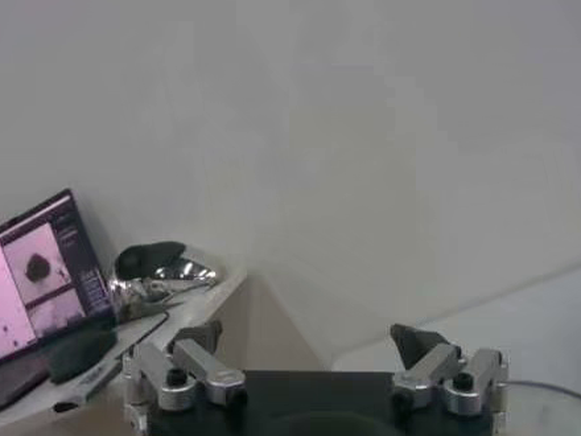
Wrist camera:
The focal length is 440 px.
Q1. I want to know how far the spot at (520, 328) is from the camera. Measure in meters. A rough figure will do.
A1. about 0.56 m

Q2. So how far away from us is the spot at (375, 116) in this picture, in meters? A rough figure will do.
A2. about 0.66 m

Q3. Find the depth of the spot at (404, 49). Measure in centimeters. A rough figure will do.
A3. about 64 cm

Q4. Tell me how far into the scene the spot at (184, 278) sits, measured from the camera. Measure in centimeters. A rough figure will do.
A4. about 72 cm

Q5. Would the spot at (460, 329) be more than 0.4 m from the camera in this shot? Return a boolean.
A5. true

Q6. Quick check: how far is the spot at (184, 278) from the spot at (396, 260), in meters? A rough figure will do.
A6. about 0.35 m

